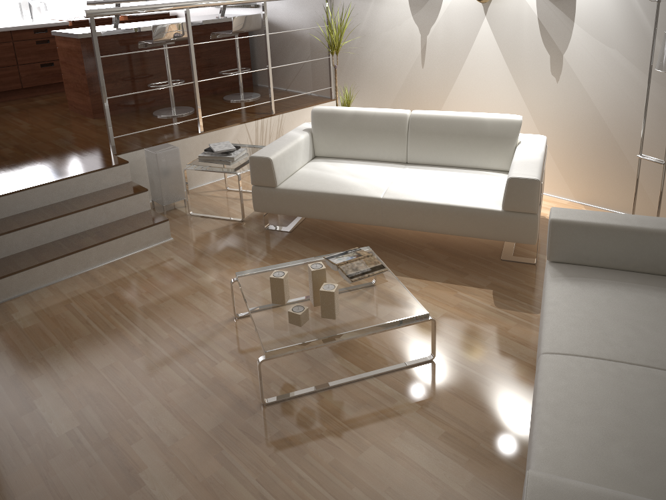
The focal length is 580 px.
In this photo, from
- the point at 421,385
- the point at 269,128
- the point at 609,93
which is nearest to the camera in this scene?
the point at 421,385

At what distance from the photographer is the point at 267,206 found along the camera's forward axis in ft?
12.5

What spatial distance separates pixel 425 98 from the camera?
4866 mm

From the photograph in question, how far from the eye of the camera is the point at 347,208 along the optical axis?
3588 mm

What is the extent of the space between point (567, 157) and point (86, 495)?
354cm

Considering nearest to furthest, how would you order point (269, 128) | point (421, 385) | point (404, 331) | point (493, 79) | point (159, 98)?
1. point (421, 385)
2. point (404, 331)
3. point (493, 79)
4. point (269, 128)
5. point (159, 98)

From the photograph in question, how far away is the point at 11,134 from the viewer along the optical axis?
16.3 feet

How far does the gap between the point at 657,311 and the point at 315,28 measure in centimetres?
426

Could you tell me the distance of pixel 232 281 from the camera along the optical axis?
3.01 metres

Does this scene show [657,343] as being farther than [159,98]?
No

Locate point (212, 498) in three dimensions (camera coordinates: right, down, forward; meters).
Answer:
(-0.41, 0.83, 2.14)

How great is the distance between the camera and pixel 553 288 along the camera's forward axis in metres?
2.49

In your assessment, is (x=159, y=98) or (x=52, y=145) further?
(x=159, y=98)

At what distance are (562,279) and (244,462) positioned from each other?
1470 mm

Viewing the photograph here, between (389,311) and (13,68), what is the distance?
566 centimetres

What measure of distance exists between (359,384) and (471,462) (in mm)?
573

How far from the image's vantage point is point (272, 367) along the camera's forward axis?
2.74m

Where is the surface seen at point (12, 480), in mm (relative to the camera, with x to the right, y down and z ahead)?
(-1150, 815, 2251)

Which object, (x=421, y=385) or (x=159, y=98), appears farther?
(x=159, y=98)

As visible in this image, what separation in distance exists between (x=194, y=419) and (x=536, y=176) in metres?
2.06

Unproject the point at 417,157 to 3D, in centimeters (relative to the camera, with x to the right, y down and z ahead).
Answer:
(57, -62, 392)

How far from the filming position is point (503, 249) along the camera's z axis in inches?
143

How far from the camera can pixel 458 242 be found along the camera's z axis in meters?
3.75
